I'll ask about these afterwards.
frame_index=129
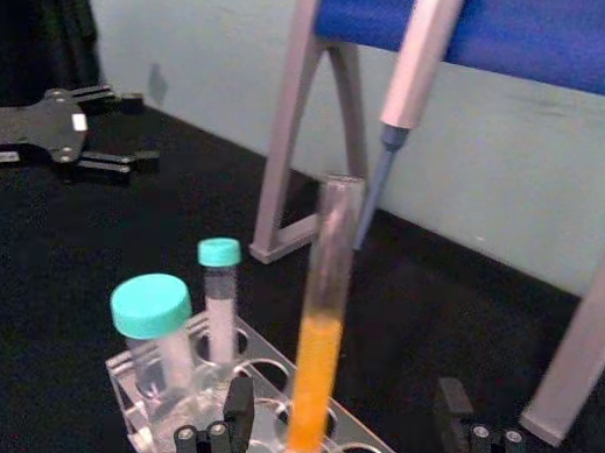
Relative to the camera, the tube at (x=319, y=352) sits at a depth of 20.8 cm.
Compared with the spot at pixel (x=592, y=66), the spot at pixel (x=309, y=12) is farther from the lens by 12.4 cm.
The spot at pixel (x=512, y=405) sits 30.4 cm from the camera.
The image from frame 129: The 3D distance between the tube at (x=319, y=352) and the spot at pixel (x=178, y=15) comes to 65.2 cm.
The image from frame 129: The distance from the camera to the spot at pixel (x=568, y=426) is 27.3 cm.
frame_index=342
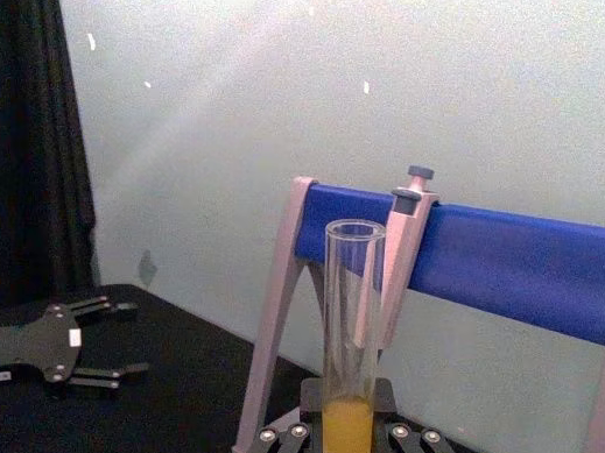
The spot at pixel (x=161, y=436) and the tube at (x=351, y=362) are 41.7 cm apart.
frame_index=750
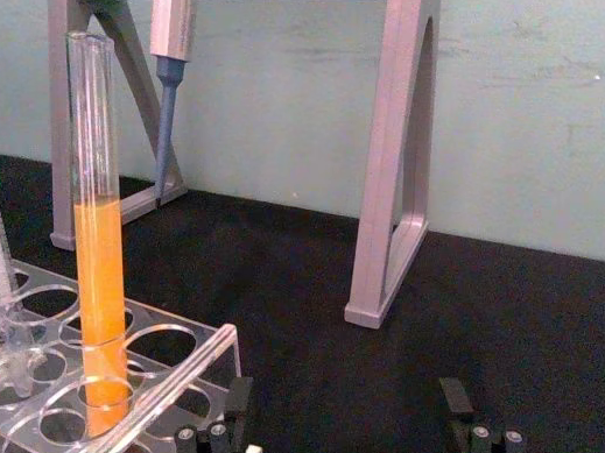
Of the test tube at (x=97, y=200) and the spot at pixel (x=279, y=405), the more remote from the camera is the spot at pixel (x=279, y=405).
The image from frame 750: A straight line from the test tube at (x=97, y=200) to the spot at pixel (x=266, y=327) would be 15.2 cm long.
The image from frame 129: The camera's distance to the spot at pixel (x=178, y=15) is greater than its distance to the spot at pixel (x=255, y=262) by 26.0 cm.
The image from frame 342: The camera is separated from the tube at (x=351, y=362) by 12.7 cm.
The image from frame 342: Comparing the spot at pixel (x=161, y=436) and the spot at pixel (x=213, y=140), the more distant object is the spot at pixel (x=213, y=140).
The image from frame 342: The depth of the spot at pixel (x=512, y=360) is 41.6 cm.
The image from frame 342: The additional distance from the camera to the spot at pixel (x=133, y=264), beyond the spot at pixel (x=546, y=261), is 62.2 cm.
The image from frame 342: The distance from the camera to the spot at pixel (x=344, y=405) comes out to 13.2 cm.
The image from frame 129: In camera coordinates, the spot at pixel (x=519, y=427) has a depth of 29.0 cm.
